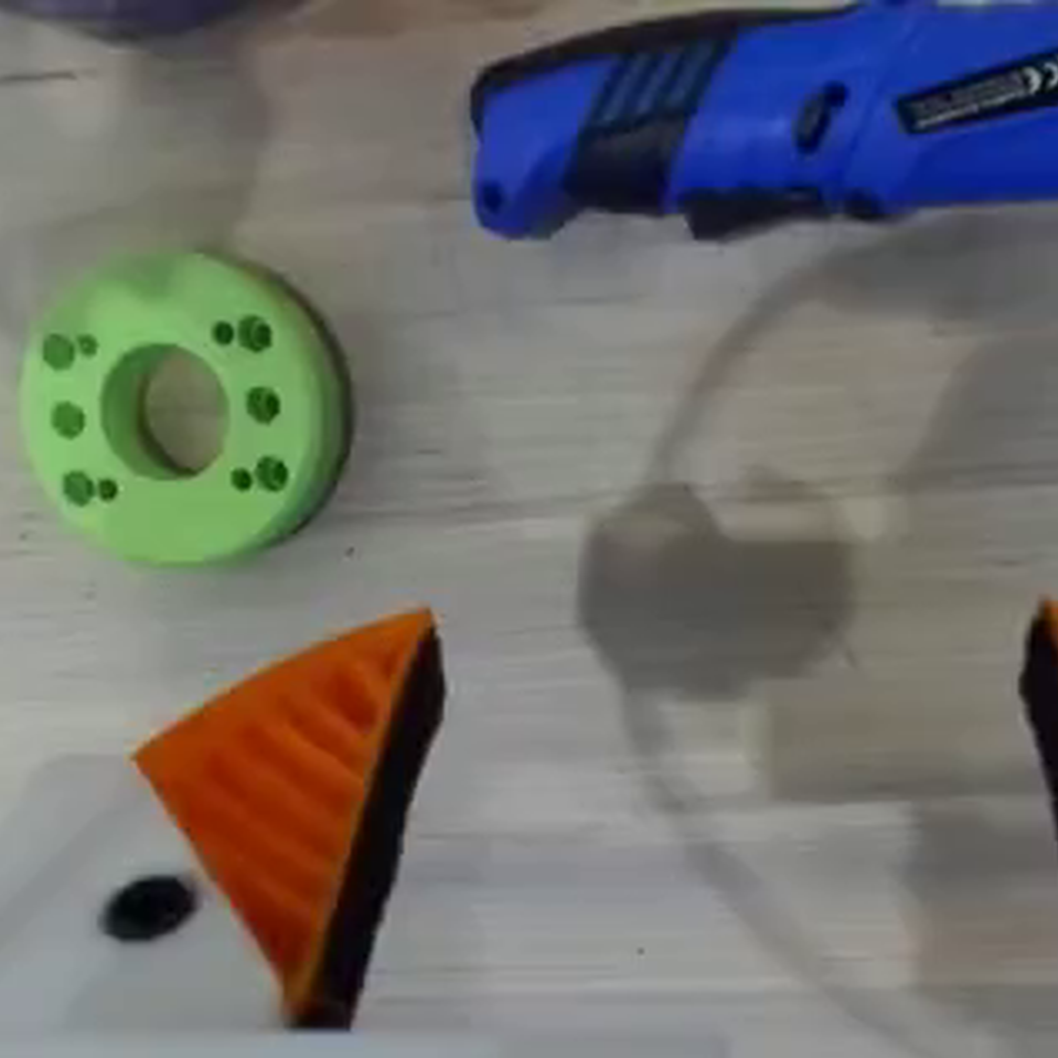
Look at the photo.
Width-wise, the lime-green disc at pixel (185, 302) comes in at 91 millimetres.
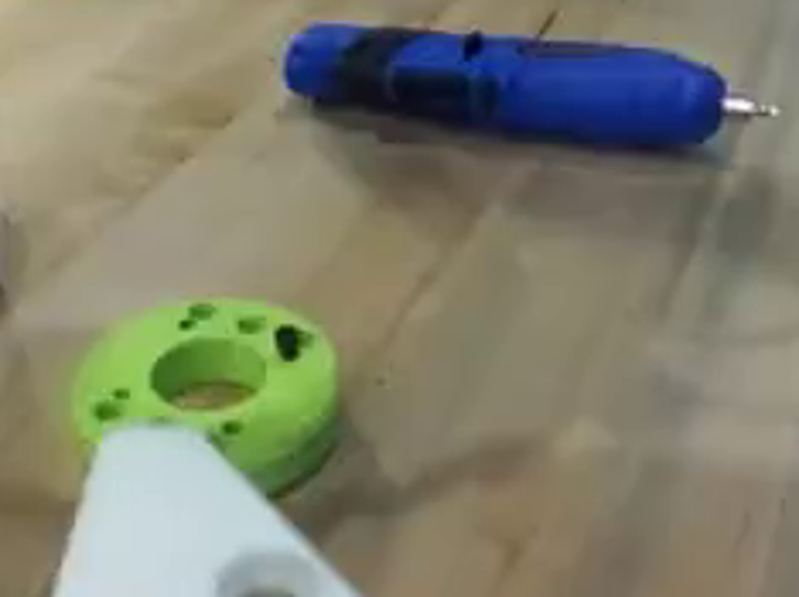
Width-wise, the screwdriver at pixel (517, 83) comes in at 44 millimetres.
